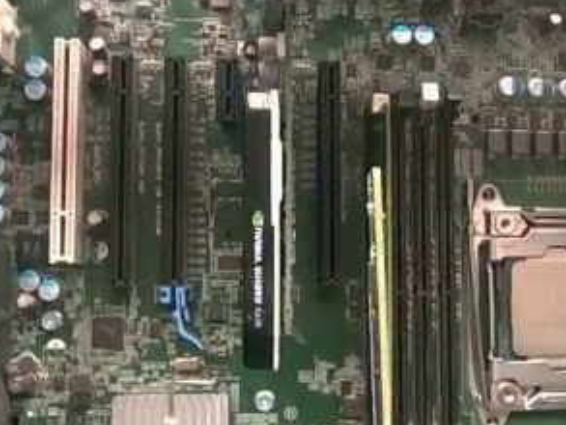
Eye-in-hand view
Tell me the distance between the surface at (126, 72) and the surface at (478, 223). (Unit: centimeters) 15.4
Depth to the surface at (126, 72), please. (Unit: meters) 0.302
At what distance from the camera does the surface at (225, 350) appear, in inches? 12.1
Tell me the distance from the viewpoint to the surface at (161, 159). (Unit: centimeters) 30.9
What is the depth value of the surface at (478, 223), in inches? 12.4
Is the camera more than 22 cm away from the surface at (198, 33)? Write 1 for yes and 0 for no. 1
